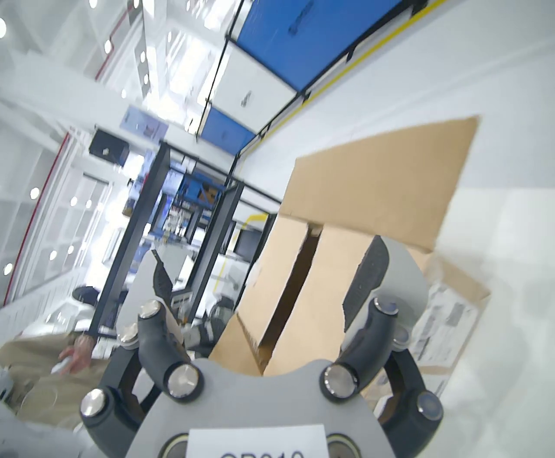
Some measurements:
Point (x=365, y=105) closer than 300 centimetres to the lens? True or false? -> True
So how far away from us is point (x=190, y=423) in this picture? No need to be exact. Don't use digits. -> Five centimetres
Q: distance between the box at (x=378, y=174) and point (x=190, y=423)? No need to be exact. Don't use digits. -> Twenty-five centimetres
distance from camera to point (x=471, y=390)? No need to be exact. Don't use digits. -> Twenty-one centimetres
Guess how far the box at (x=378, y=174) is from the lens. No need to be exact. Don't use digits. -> Twenty-three centimetres
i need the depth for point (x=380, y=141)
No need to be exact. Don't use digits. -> Twenty-four centimetres
